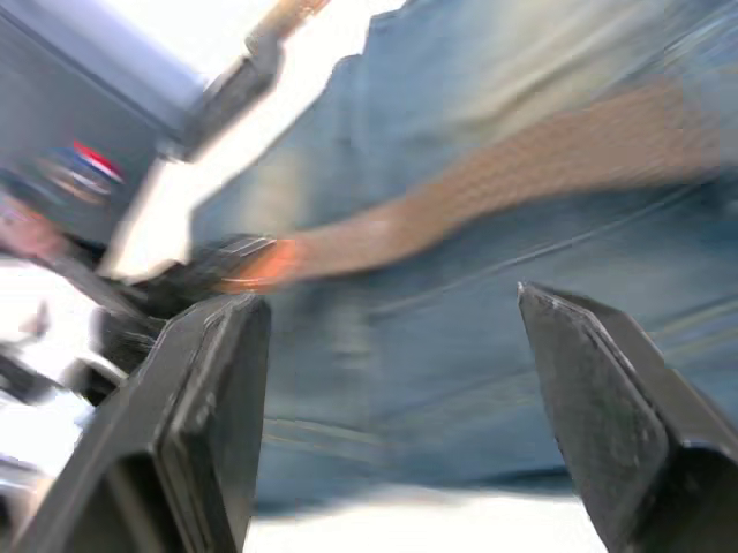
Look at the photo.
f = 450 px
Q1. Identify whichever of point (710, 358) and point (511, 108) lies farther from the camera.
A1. Farther: point (511, 108)

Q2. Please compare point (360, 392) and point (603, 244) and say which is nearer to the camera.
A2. Pretty sure it's point (603, 244).

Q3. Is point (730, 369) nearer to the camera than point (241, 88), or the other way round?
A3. That's point (730, 369).

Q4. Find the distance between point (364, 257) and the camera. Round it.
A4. Close to 23 centimeters.

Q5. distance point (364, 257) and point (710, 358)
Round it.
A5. About 14 centimeters, straight-line.

